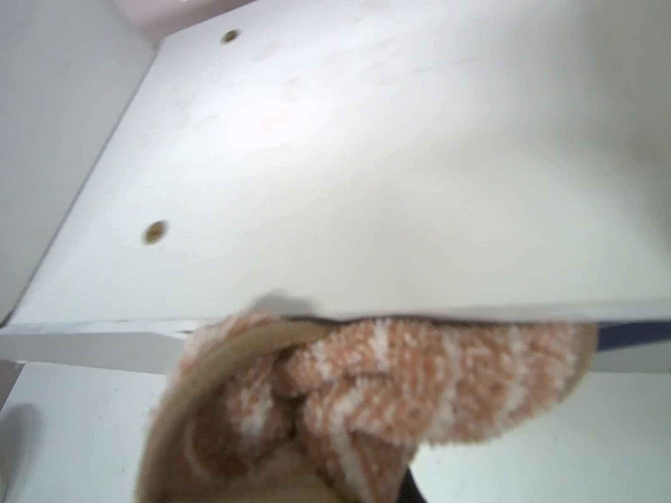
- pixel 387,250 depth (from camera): 0.063m
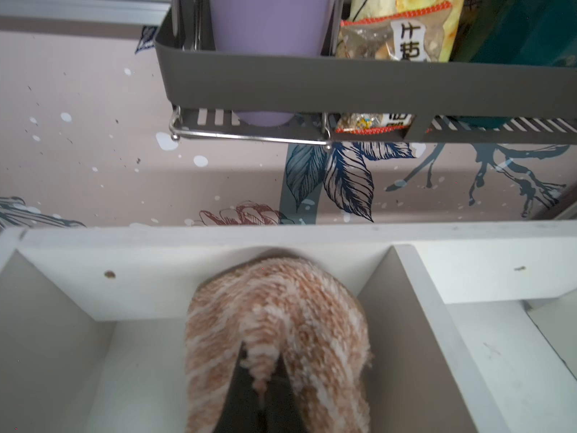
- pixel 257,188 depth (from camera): 0.468m
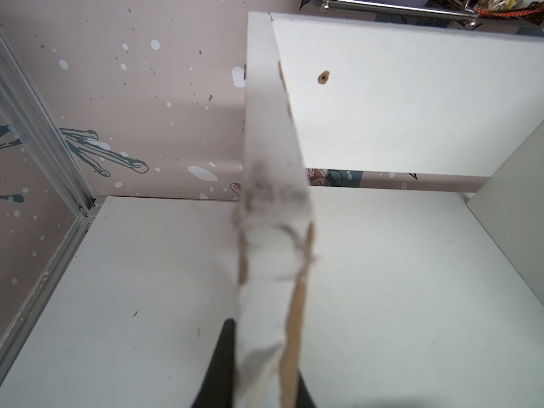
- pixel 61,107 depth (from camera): 0.370m
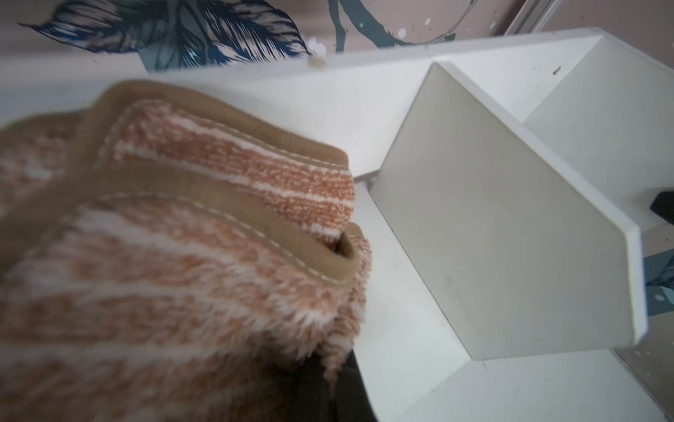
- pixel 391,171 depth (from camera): 0.174m
